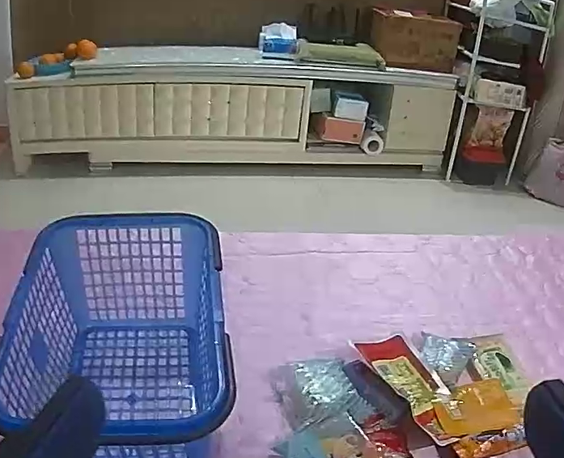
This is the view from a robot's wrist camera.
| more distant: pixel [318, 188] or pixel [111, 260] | Pixel [318, 188]. |
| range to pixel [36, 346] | 36.7 centimeters. |
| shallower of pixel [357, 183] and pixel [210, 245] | Pixel [210, 245]. |
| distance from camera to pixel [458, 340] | 51.8 centimeters. |
